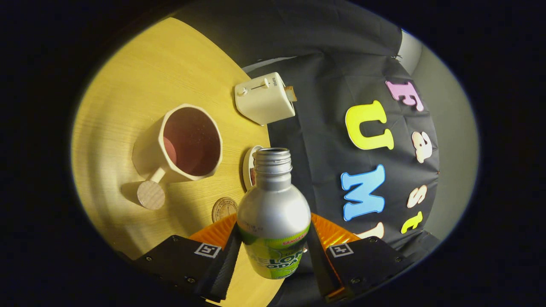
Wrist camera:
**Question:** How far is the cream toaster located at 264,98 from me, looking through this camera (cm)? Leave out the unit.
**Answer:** 37.7

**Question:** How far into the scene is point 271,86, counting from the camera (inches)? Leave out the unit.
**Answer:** 14.2

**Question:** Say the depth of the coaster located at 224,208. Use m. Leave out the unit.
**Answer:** 0.262

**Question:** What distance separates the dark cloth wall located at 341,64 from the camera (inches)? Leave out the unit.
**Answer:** 26.2

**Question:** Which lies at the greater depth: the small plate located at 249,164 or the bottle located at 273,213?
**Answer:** small plate

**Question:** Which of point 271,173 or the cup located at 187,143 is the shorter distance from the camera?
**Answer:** point 271,173

